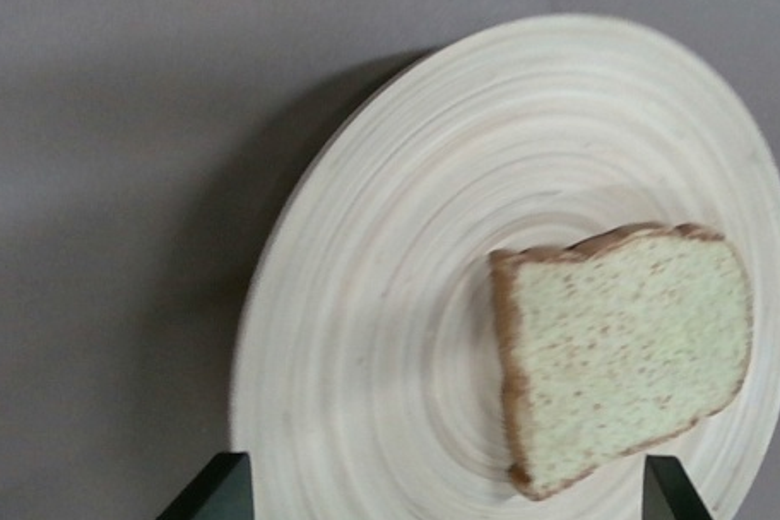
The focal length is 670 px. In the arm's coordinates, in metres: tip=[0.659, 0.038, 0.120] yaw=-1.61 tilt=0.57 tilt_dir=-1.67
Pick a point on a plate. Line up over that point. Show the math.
Plate: pixel (561, 129)
Where the gripper would land: (320, 387)
Error right in the image ≈ 0.113 m
Error up in the image ≈ 0.096 m
Image right, in the arm's axes = (cos(yaw), sin(yaw)) = (cos(-1.61), sin(-1.61)) = (-0.039, -0.999)
Image up, in the arm's axes = (-sin(yaw), cos(yaw)) = (0.999, -0.039)
Move = error right × image right + error up × image up = 0.113 × (-0.039, -0.999) + 0.096 × (0.999, -0.039) = (0.091, -0.117) m
New position = tip + move = (0.659, 0.038) + (0.091, -0.117) = (0.750, -0.079) m
Distance to move = √(0.091² + (-0.117)²) = 0.148 m
Lined up before moving (within 0.02 m)? 0.148 ≥ 0.02, so no
